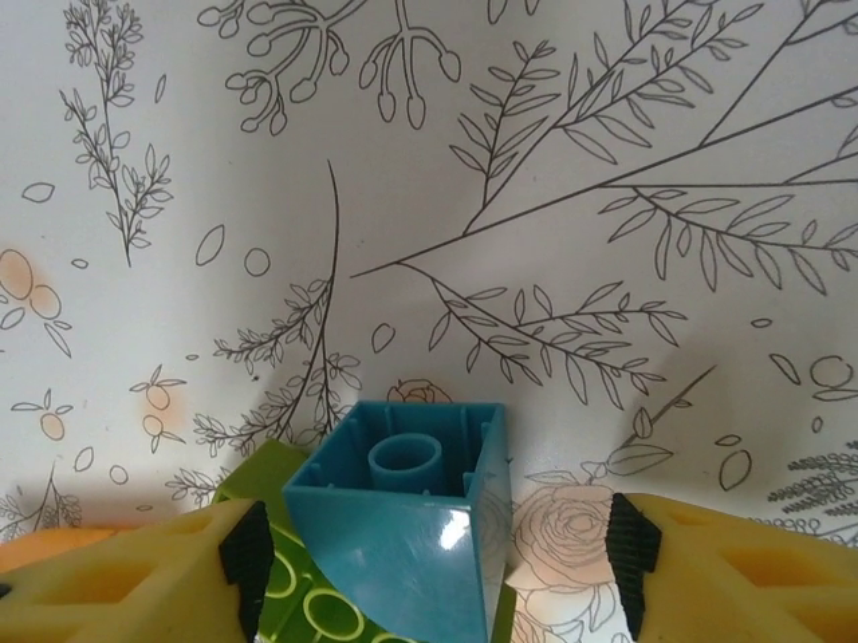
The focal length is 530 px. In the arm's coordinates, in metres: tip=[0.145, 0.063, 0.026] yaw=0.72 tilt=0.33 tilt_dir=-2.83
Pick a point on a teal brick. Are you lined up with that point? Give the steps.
Teal brick: at (402, 516)
Spot straight below the gripper: (439, 520)
Error right in the image: about -0.002 m
Error up in the image: about 0.010 m
Image right, in the arm's axes = (cos(yaw), sin(yaw)) = (cos(0.72), sin(0.72)) = (0.752, 0.659)
Image up, in the arm's axes = (-sin(yaw), cos(yaw)) = (-0.659, 0.752)
Move = error right * image right + error up * image up = -0.002 * (0.752, 0.659) + 0.010 * (-0.659, 0.752) = (-0.008, 0.006) m
Goal = tip + move = (0.145, 0.063) + (-0.008, 0.006) = (0.137, 0.069) m
Length of the move = sqrt((-0.008)^2 + 0.006^2) = 0.010 m
Lined up (within 0.02 m)? 0.010 < 0.02, so yes
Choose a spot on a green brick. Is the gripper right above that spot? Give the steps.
Green brick: at (286, 579)
Spot straight below the gripper: (439, 520)
Error right in the image: about -0.033 m
Error up in the image: about -0.021 m
Image right, in the arm's axes = (cos(yaw), sin(yaw)) = (cos(0.72), sin(0.72)) = (0.752, 0.659)
Image up, in the arm's axes = (-sin(yaw), cos(yaw)) = (-0.659, 0.752)
Move = error right * image right + error up * image up = -0.033 * (0.752, 0.659) + (-0.021) * (-0.659, 0.752) = (-0.011, -0.038) m
Goal = tip + move = (0.145, 0.063) + (-0.011, -0.038) = (0.134, 0.025) m
Length of the move = sqrt((-0.011)^2 + (-0.038)^2) = 0.040 m
Lined up (within 0.02 m)? 0.040 >= 0.02, so no
